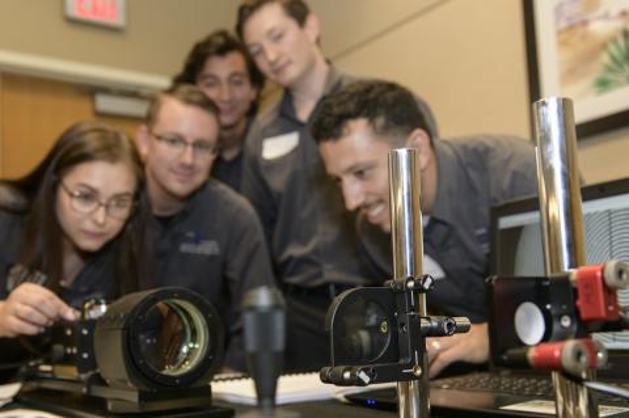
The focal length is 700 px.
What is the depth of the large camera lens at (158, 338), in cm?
84.1
